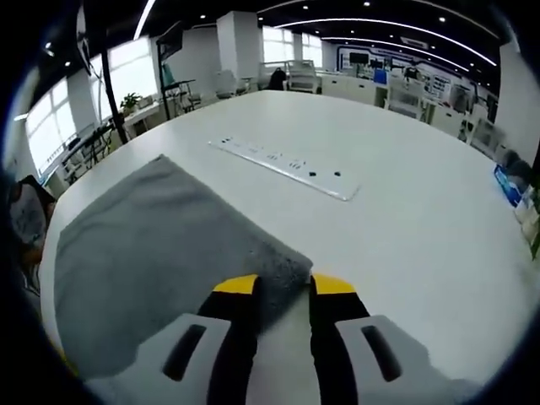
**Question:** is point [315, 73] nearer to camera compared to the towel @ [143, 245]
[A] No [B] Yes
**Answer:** A

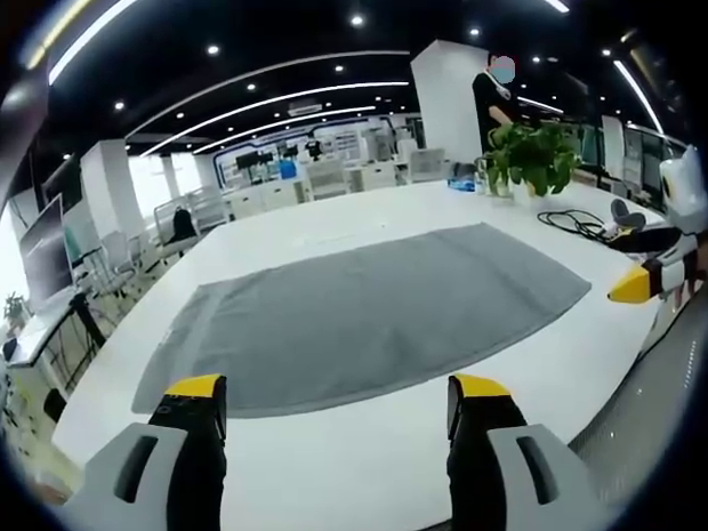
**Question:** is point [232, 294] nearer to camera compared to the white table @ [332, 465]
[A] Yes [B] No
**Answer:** B

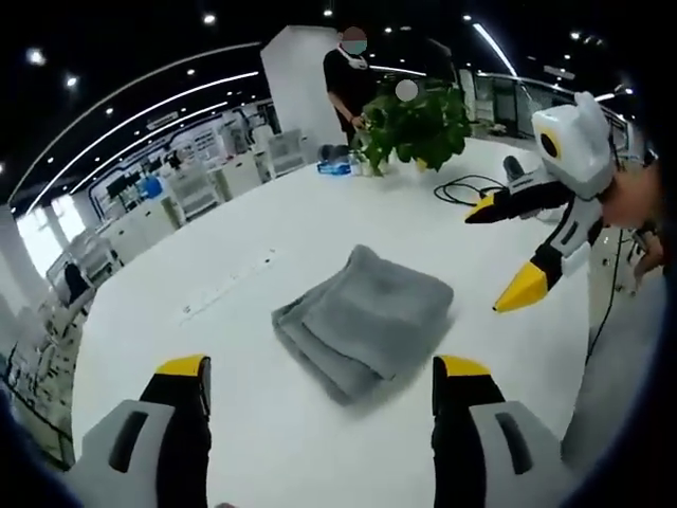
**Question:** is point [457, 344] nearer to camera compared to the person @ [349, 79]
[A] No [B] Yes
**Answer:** B

